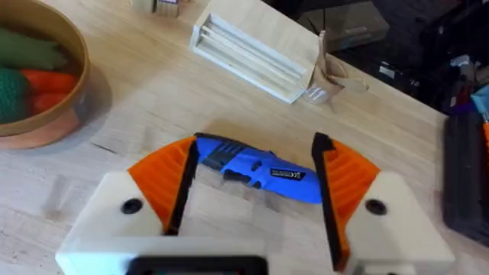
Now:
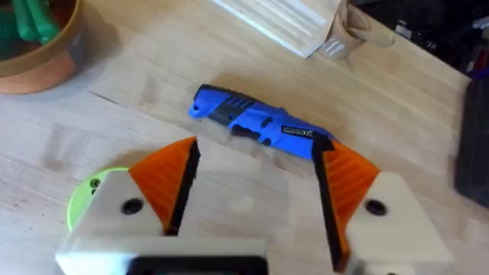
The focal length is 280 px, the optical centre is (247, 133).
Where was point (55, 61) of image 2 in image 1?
[62, 119]
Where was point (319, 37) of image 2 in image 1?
[302, 84]
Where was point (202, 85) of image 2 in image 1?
[196, 133]
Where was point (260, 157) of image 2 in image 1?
[252, 200]
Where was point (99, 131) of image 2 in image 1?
[99, 180]
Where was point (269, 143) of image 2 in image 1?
[259, 186]
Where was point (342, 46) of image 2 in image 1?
[324, 91]
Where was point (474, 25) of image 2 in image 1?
[451, 63]
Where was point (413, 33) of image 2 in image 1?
[396, 72]
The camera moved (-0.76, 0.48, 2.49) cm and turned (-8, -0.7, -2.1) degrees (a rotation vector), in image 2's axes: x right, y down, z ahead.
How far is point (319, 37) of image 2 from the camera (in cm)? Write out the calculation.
Match in image 1: (302, 84)
Lens distortion: small
Without the rotation = (302, 84) rotated by (8, 0.7, 2.1) degrees = (310, 44)
Parallax in x = 310 − 319 = -9 px, too small to triangulate
Depth by eye ≈ 39.5 cm
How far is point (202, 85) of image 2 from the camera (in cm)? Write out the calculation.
Match in image 1: (196, 133)
Lens distortion: small
Without the rotation = (196, 133) rotated by (8, 0.7, 2.1) degrees = (200, 92)
Parallax in y = 92 − 85 = 7 px, too small to triangulate
Depth by eye ≈ 33.5 cm
